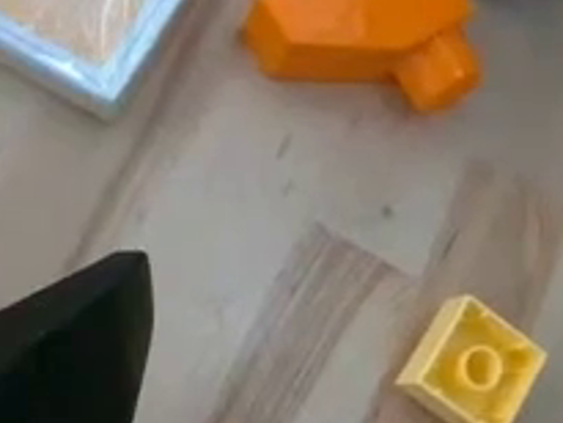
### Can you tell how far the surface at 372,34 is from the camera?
~27.2 centimetres

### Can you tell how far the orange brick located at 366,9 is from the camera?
~27.3 centimetres

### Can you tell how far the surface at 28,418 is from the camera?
~8.2 centimetres

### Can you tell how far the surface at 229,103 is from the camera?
~28.9 centimetres

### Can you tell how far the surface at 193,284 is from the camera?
~27.6 centimetres

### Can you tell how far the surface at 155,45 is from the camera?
~27.2 centimetres

